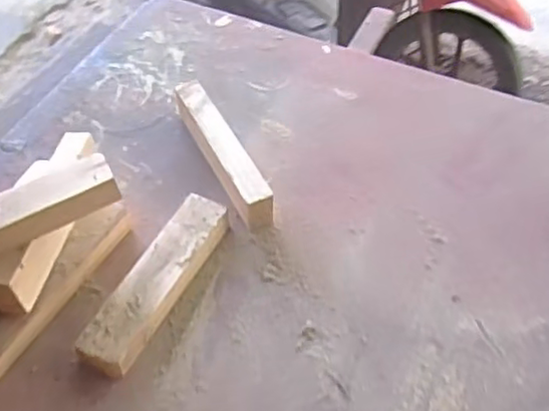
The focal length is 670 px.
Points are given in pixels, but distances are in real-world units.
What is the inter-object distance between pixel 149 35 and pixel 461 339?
2.384 feet

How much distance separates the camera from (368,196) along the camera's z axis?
93.9 cm

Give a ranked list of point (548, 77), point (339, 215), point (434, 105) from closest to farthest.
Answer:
point (339, 215), point (434, 105), point (548, 77)

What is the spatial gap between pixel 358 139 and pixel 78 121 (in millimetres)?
429

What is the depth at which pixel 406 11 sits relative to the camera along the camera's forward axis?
2.105 m

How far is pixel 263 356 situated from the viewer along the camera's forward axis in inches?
30.25

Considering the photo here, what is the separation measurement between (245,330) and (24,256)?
26.7cm

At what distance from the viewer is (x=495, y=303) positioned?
2.683ft

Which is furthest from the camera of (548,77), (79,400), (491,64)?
(548,77)

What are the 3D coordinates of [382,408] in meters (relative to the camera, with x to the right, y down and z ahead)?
(0.118, 0.222, 0.729)

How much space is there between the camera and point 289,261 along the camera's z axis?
2.799 feet

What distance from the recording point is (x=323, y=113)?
104.4cm

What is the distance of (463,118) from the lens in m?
1.014

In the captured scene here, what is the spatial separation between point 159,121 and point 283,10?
1.445 meters

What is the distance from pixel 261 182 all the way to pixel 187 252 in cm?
13.3

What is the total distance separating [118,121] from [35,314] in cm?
36.4

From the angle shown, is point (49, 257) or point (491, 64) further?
point (491, 64)

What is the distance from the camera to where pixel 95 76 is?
3.558ft

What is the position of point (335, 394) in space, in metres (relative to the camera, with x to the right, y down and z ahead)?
(0.068, 0.210, 0.739)

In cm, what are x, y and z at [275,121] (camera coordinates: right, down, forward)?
(0.1, -12.9, 102.2)

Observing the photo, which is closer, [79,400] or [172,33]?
[79,400]

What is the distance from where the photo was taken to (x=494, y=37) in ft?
7.171

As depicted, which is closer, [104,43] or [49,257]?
[49,257]
